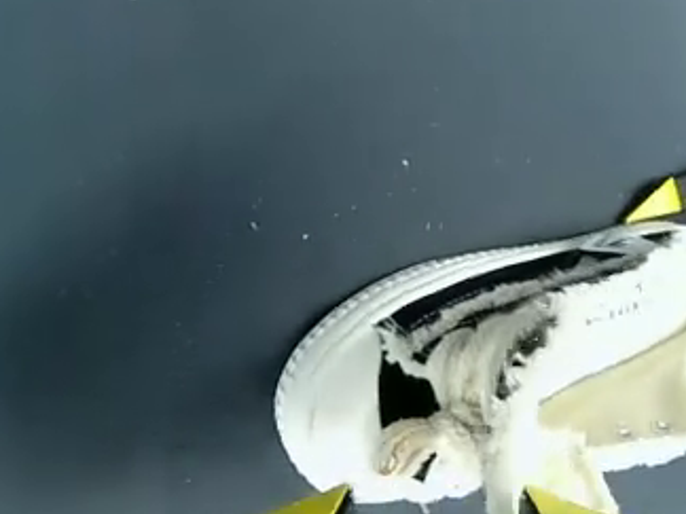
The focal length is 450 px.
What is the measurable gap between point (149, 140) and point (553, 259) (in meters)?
0.206

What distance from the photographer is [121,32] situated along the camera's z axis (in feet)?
0.687

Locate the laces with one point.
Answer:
(405, 451)

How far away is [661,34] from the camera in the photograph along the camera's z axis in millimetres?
230

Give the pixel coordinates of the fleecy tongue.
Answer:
[532,470]

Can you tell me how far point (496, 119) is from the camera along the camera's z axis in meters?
0.222

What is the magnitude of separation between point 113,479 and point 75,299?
0.333ft

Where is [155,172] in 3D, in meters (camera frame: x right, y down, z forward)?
(-0.096, -0.045, 0.212)

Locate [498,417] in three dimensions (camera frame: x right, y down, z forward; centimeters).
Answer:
(5.2, 5.4, 13.8)

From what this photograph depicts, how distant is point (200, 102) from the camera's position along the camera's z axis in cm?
21.3

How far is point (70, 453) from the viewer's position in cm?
20.9

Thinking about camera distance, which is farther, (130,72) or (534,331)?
(130,72)

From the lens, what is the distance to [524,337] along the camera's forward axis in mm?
146

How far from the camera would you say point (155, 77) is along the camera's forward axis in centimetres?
21.1

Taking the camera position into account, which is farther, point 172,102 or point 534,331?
point 172,102

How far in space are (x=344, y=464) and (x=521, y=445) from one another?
3.11 inches

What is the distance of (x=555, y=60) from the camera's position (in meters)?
0.224

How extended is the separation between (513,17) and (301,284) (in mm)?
191
